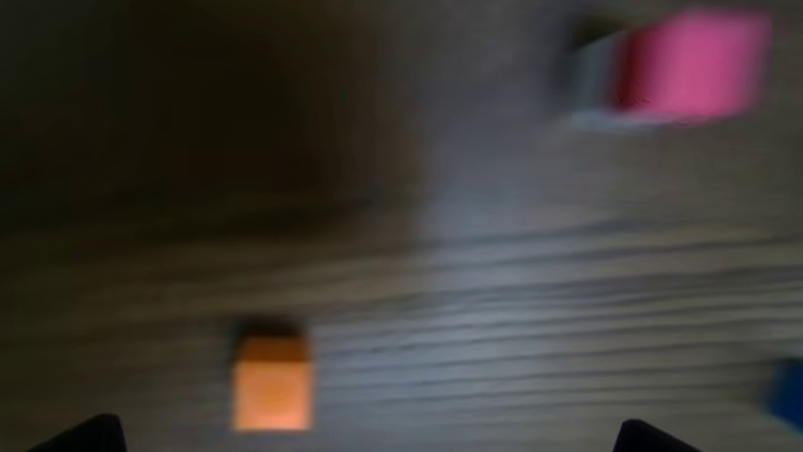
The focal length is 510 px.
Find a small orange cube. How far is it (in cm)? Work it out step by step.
Position in the image: (273, 365)
Opposite edges: (273, 335), (273, 429)
Apparent span = 429 - 335 = 94 px
True span ≈ 3.4 cm
Distance from the camera = focal length × true span / apparent span = 510 × 3.4 / 94 = 18.4 cm
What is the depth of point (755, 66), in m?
0.195
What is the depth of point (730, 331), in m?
0.218
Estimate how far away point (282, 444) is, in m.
0.207
